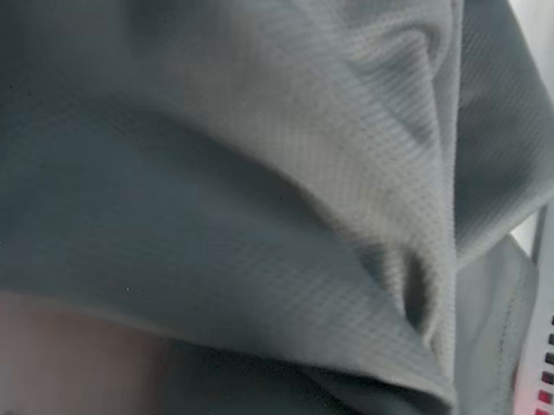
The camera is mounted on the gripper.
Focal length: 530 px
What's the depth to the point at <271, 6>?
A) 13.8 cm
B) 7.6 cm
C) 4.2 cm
B
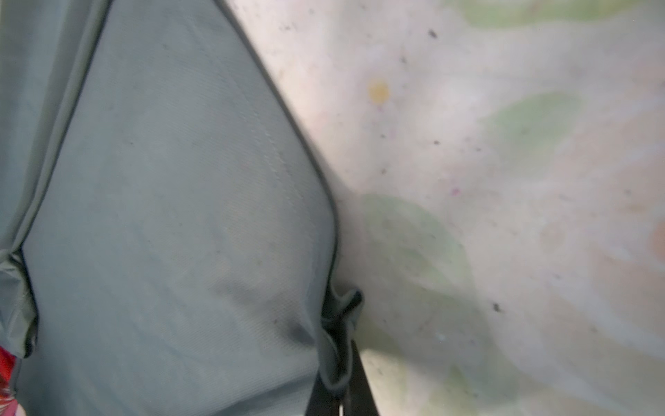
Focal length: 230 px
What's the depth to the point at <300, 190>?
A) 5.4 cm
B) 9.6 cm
B
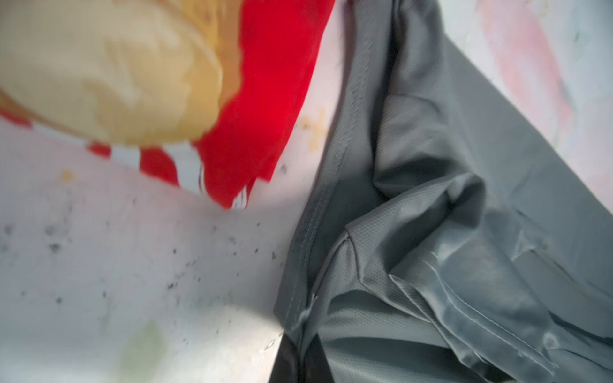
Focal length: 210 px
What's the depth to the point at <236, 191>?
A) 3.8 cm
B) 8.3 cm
B
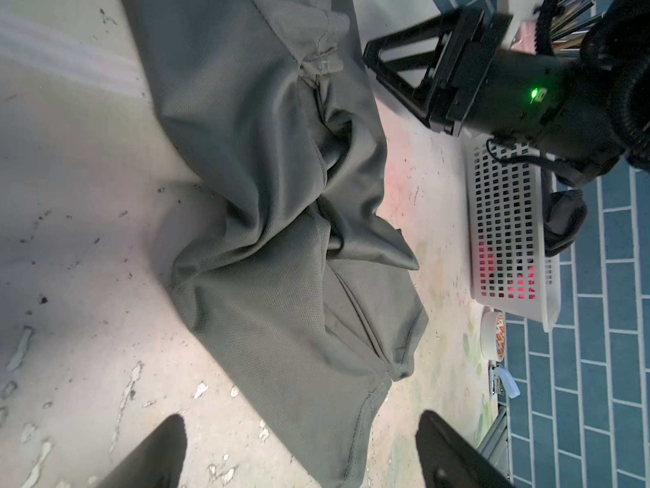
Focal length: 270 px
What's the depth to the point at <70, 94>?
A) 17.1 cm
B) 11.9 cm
B
